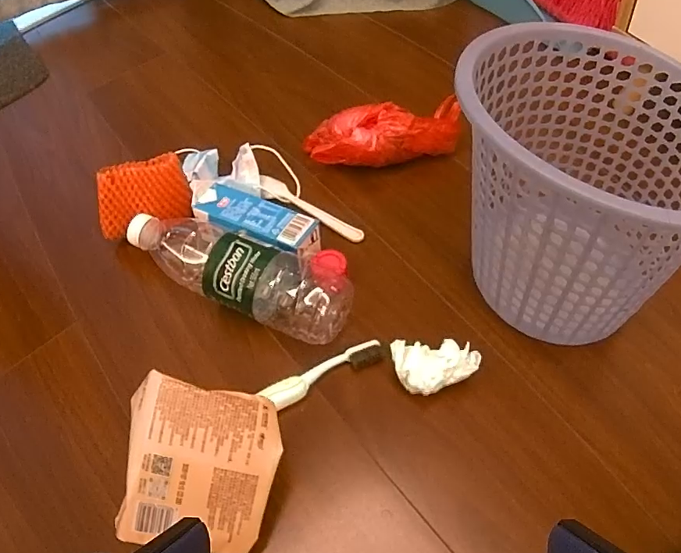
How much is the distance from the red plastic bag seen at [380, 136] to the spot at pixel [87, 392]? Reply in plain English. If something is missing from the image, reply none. That's roughly 35.8cm.
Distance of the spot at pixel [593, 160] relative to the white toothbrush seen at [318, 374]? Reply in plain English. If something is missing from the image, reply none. About 29.7cm apart.
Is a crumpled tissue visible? yes
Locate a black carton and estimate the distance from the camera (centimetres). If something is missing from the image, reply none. none
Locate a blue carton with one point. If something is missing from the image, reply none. [259, 218]
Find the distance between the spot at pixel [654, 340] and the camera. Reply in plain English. 44.0cm, roughly.
